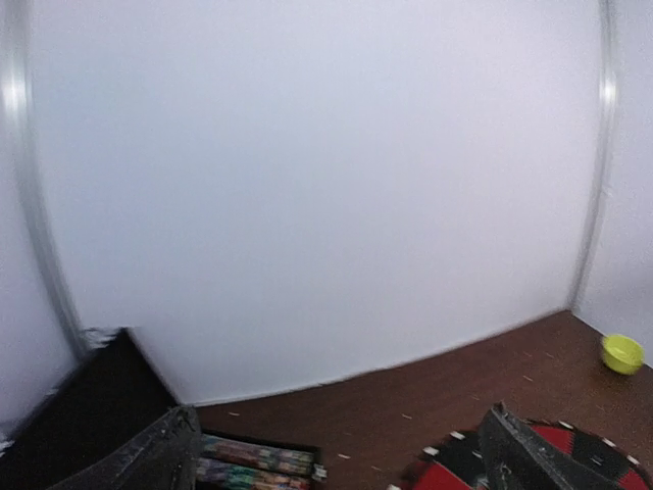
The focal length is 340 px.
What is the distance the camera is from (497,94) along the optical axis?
566 millimetres

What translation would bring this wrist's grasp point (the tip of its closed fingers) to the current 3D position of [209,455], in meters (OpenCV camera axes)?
(-0.186, 0.241, 0.328)

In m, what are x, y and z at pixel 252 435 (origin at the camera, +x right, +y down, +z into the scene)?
(-0.138, 0.297, 0.502)

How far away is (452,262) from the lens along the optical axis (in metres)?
0.675

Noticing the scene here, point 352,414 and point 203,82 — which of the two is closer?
point 203,82

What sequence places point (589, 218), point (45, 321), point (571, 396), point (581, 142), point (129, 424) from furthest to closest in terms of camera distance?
1. point (589, 218)
2. point (581, 142)
3. point (571, 396)
4. point (45, 321)
5. point (129, 424)

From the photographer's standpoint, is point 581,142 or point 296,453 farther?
point 581,142

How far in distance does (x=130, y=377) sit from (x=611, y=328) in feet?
3.601

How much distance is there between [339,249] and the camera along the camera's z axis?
58.0 cm

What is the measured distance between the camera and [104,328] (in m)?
0.485

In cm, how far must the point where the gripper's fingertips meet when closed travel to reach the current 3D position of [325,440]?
47.1

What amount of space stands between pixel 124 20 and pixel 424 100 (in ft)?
1.594

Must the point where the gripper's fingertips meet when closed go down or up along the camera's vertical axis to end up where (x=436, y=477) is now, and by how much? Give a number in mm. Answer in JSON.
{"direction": "down", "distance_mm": 273}

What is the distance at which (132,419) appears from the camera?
1.265ft

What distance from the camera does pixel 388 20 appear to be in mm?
457

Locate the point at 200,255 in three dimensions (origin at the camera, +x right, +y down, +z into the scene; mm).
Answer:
(-211, 1, 505)

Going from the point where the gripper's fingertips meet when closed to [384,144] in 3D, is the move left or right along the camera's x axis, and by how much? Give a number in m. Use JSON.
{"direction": "right", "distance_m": 0.077}

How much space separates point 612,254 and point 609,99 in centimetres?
40.1

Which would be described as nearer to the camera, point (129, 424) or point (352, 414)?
point (129, 424)

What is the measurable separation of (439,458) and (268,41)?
667mm

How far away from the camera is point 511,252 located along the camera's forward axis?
2.392 feet

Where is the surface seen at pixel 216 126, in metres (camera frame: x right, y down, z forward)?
(-0.169, -0.183, 0.444)

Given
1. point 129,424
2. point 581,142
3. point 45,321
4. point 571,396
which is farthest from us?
point 581,142

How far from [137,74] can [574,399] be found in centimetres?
91.5

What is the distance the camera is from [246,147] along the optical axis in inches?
18.49

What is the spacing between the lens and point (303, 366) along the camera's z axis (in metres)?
0.642

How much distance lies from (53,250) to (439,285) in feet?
2.334
